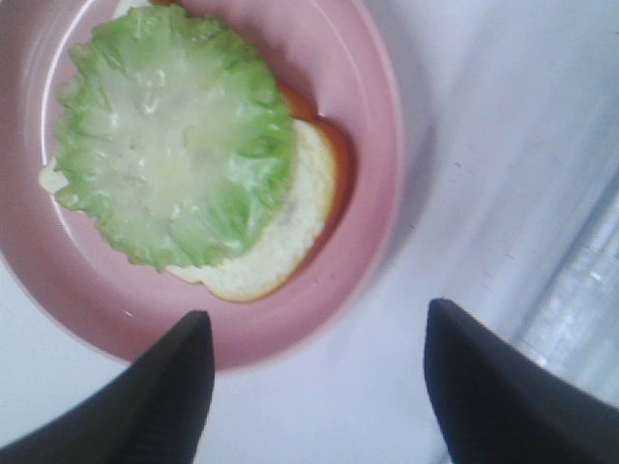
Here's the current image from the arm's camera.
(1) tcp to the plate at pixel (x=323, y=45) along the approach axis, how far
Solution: 4.4 in more.
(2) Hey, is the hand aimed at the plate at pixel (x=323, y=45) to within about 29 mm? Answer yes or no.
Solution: No
